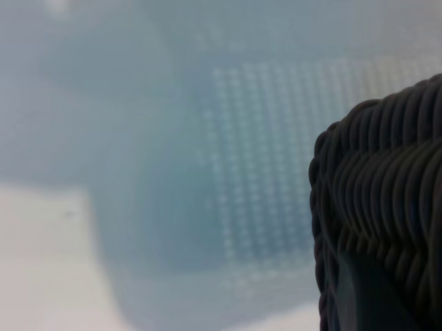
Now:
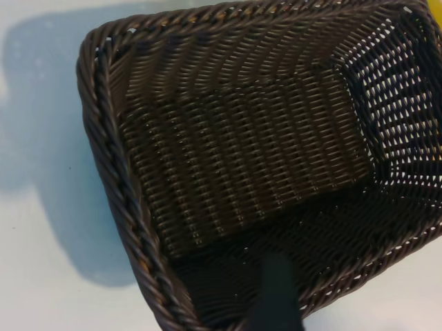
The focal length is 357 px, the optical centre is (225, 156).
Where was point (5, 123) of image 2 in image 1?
[158, 141]
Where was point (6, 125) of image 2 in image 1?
[158, 144]
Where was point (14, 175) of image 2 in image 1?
[140, 207]
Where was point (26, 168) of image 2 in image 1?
[156, 203]
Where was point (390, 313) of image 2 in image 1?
out of view
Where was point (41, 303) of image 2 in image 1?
out of view
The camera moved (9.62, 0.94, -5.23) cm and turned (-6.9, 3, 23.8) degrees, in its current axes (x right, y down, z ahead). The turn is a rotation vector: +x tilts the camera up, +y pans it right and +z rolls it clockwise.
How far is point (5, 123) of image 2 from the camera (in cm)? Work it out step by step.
In image 1: (158, 141)
Lens distortion: small
With the camera's turn undone = (158, 141) rotated by (6.9, -3, -23.8) degrees = (129, 131)
Parallax in x = 129 - 5 = 124 px
Pixels from centre = 129 - 225 = -96 px
Depth = (focal length × move right - pixels from centre × move ahead) / parallax = (357 × 9.62 - (-96) × (-5.23)) / 124 = (3434.34 - 502.08) / 124 = 2932.26 / 124 = 23.6 cm
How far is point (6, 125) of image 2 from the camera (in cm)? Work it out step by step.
In image 1: (158, 144)
Lens distortion: small
With the camera's turn undone = (158, 144) rotated by (6.9, -3, -23.8) degrees = (130, 134)
Parallax in x = 130 - 6 = 124 px
Pixels from centre = 130 - 225 = -95 px
Depth = (focal length × move right - pixels from centre × move ahead) / parallax = (357 × 9.62 - (-95) × (-5.23)) / 124 = (3434.34 - 496.85) / 124 = 2937.49 / 124 = 23.7 cm
